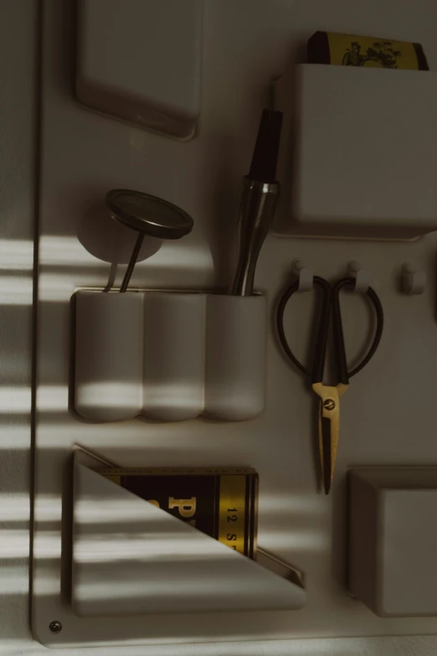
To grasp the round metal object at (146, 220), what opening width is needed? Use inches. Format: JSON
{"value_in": 2.6}
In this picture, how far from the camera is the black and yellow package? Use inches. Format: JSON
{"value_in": 35.5}
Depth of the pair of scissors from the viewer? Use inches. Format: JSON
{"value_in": 36.5}
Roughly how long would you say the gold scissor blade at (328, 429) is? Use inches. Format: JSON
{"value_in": 3.5}
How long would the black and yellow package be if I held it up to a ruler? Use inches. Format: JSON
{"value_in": 5.4}
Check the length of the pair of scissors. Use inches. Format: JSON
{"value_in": 6.9}
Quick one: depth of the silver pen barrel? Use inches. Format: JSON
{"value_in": 35.1}
